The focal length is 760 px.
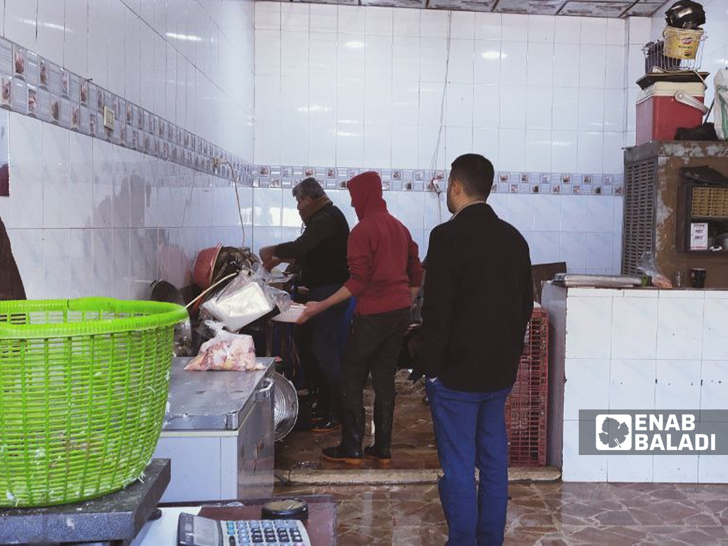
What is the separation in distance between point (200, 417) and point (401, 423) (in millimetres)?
3319

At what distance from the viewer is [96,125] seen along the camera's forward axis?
3102 mm

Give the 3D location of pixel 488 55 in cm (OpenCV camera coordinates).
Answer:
(121, -211, 736)

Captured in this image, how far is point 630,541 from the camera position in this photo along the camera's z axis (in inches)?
136

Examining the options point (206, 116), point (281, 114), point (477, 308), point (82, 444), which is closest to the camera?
point (82, 444)

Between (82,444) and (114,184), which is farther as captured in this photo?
(114,184)

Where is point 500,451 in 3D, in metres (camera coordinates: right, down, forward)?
(0.56, 0.73, 3.11)

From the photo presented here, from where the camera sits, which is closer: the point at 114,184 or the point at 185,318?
the point at 185,318

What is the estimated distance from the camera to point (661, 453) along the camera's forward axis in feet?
14.0

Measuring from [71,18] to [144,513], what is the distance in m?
2.17

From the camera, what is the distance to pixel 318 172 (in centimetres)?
734

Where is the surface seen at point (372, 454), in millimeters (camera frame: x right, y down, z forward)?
(50, 1080, 4537)

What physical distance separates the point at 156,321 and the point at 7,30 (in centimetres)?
156

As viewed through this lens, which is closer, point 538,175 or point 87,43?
point 87,43

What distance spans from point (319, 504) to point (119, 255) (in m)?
2.07

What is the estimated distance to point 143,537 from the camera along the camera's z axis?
1408mm

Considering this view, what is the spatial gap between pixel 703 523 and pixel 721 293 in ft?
4.23

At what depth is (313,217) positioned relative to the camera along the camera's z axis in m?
4.91

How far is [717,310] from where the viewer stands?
4230 millimetres

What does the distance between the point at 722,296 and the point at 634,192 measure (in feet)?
3.02

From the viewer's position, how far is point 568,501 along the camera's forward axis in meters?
3.98

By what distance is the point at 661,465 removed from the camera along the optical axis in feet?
14.0

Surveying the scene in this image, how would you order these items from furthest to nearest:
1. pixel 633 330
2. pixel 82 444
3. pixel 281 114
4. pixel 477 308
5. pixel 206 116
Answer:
pixel 281 114
pixel 206 116
pixel 633 330
pixel 477 308
pixel 82 444
